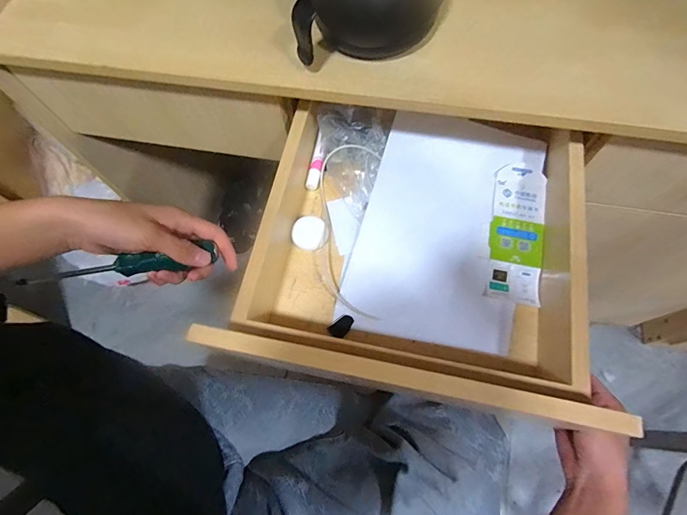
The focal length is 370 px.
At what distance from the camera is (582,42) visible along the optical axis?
429 mm

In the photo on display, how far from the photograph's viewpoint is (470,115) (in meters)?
0.411

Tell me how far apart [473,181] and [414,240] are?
113mm

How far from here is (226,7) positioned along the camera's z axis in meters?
0.485

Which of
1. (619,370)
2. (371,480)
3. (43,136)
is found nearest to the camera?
(371,480)

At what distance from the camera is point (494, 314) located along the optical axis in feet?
1.480

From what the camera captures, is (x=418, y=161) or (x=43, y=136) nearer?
(x=418, y=161)

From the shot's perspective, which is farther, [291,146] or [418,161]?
[418,161]

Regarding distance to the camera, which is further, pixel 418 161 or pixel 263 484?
pixel 418 161

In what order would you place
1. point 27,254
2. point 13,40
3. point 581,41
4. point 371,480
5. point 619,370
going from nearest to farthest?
point 27,254, point 371,480, point 581,41, point 13,40, point 619,370

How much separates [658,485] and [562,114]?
0.932 m

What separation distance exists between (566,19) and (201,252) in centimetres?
49.6

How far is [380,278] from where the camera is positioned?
0.480 metres

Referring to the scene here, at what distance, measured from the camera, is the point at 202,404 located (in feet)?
1.537

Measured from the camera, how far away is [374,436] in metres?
0.431

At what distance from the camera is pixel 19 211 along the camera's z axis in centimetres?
31.0

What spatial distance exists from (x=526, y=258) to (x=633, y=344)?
31.01 inches

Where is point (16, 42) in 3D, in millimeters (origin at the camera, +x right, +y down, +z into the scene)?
(-414, -272, 474)

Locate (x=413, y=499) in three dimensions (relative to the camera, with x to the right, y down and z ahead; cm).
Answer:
(6.8, 23.5, 36.3)

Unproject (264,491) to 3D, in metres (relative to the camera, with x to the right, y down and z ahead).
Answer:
(-0.092, 0.273, 0.436)

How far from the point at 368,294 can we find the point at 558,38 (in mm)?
371

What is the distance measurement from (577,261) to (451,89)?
0.229m

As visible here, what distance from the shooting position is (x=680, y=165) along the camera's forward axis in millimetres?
437
